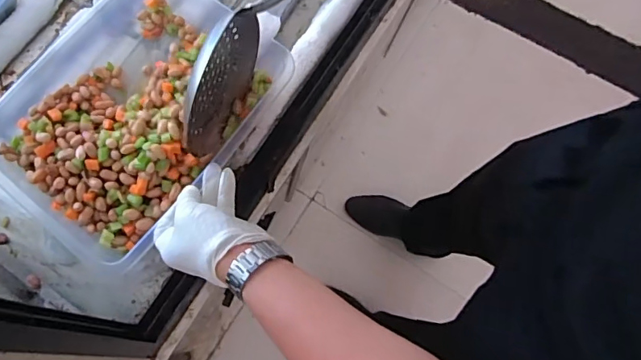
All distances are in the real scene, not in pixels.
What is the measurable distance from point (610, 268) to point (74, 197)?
486 mm

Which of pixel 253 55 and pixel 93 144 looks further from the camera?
pixel 253 55

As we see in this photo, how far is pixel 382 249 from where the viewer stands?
1.371 metres

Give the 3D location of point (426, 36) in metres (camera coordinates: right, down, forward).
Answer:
(0.317, -0.445, 1.549)

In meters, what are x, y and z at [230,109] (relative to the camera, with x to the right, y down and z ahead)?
(-0.111, -0.086, 0.586)

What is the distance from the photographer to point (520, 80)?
1.562 m

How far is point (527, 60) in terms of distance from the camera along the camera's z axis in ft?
5.171

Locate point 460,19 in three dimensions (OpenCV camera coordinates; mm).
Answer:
(427, -503, 1579)

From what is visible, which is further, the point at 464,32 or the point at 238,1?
the point at 464,32

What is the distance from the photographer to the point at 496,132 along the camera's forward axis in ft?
4.988

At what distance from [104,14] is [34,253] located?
319 millimetres

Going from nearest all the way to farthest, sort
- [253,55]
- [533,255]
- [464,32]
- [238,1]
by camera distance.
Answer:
[533,255], [253,55], [238,1], [464,32]

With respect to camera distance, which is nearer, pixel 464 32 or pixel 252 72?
pixel 252 72

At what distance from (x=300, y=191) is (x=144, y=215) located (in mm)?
849

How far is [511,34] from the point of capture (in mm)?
1594

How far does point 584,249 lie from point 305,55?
1.212ft

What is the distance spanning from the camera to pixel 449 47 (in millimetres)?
1559

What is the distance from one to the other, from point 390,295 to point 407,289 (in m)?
0.046

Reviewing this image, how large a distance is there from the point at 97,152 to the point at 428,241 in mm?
906

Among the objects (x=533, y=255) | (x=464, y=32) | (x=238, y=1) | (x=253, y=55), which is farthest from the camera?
(x=464, y=32)

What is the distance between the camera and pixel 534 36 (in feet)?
5.229

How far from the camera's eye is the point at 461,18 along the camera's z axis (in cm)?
157.9

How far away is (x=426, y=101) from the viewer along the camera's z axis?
1.511m
